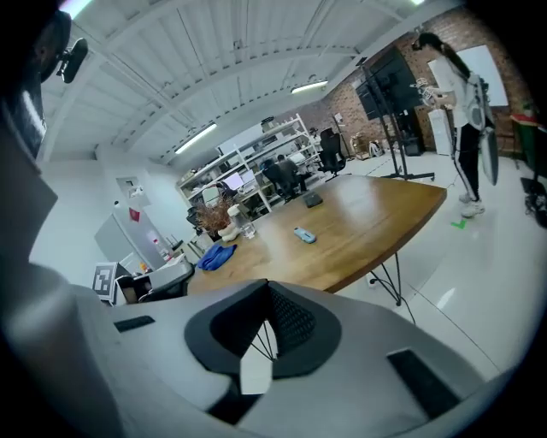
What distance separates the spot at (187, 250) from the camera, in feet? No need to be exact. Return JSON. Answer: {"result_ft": 6}
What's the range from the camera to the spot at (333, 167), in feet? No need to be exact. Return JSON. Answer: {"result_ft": 7}
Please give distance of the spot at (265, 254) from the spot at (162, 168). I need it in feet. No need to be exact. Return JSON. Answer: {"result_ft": 13}
